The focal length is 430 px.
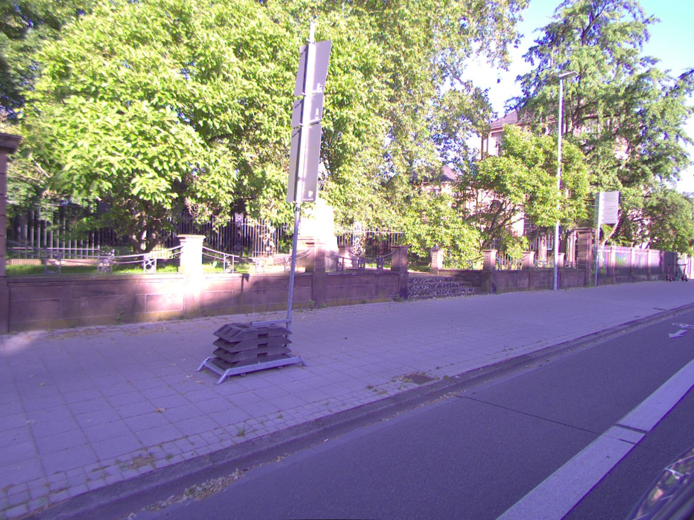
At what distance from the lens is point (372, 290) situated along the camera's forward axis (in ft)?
36.5

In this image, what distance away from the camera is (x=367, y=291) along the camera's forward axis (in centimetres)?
1096

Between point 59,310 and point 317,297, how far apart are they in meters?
4.99

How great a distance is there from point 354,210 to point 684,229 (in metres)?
25.8

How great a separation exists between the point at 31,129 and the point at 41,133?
1.20ft

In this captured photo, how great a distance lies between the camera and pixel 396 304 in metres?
10.7

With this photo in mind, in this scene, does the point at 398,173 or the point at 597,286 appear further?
the point at 398,173

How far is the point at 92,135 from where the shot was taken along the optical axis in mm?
5526

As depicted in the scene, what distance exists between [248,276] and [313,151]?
13.5 feet

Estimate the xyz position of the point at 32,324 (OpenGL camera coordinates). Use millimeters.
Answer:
(-4644, -919, -6203)

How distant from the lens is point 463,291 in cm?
1422

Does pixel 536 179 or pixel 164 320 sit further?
pixel 536 179

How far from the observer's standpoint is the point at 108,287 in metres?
6.87

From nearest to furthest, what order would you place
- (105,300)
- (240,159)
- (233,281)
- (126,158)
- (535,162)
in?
(126,158) < (105,300) < (233,281) < (240,159) < (535,162)

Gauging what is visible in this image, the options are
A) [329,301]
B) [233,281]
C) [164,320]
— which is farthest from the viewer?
[329,301]

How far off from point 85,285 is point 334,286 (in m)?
5.22

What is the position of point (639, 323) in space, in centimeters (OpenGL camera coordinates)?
(664, -140, -1007)

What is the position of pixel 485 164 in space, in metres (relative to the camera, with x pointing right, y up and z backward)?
(5.96, 4.00, -18.78)

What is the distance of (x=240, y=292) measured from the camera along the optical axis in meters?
8.53

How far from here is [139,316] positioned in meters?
7.23

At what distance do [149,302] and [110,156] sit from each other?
271 cm

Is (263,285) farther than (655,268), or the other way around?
(655,268)

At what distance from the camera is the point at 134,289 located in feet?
23.5
